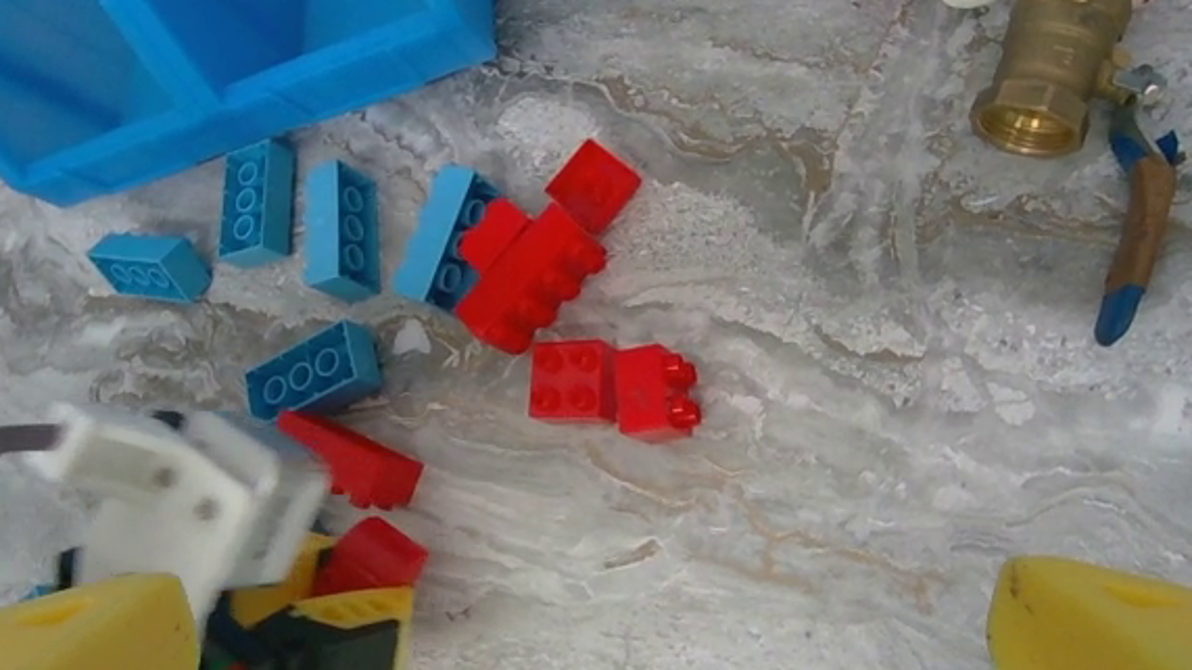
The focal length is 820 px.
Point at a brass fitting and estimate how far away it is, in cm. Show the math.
Location: (1061, 63)
Endpoints: (1005, 42), (1135, 95)
Size in the image = sqrt((1135 - 1005)^2 + (95 - 42)^2) = 140 px
Physical size: about 4.6 cm
Depth = focal length * physical size / size in the image = 820 * 4.6 / 140 = 26.9 cm
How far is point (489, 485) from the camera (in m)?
0.352
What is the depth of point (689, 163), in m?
0.357
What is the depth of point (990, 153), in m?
0.307
